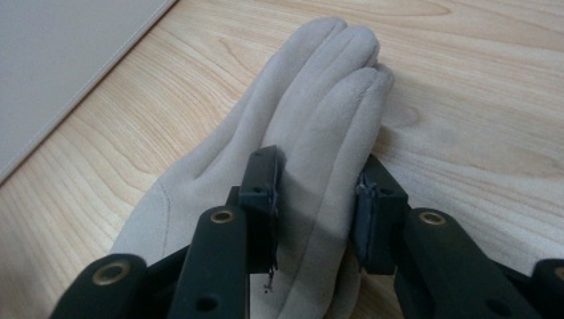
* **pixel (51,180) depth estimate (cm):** 18.9
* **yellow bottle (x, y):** No yellow bottle in this image
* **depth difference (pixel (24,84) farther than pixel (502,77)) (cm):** 6.5
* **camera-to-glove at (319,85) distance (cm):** 10.3
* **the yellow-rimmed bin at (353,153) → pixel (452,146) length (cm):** Not in this picture
